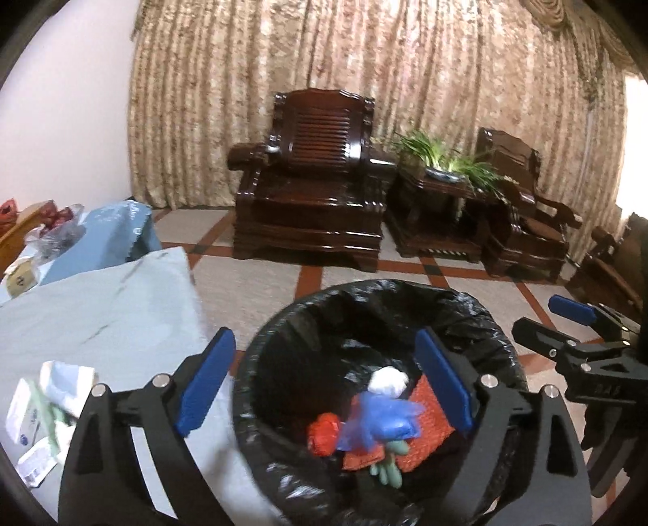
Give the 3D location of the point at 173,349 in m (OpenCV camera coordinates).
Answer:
(-0.189, 0.104, 0.254)

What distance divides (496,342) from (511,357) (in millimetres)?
32

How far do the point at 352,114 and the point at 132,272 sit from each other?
1.652 m

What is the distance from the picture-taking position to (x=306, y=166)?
1.615 meters

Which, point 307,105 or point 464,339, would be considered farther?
point 307,105

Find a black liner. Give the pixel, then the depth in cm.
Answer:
(283, 324), 30.2 cm

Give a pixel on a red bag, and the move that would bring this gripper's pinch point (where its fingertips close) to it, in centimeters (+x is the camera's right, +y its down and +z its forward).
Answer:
(324, 435), offset (-0.2, 19.1, 14.7)

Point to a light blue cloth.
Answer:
(101, 304)

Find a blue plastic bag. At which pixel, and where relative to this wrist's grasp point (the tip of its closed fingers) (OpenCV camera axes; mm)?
(384, 421), offset (74, 161, 133)

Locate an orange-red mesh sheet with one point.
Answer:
[429, 429]

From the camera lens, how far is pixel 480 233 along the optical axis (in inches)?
58.16

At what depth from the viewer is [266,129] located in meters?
1.703

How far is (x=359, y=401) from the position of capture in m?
0.307

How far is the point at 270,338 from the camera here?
280 millimetres

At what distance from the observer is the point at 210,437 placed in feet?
0.561

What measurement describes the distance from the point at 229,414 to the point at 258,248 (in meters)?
1.295

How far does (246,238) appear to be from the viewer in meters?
1.309

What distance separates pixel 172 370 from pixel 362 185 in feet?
4.064

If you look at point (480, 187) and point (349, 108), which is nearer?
point (480, 187)

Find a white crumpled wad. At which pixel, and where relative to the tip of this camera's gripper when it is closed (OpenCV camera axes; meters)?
[388,379], offset (0.083, 0.116, 0.169)

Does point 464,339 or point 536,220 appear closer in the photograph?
point 464,339

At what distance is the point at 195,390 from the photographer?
0.071 metres

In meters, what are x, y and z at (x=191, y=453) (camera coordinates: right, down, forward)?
(-0.126, 0.175, 0.157)
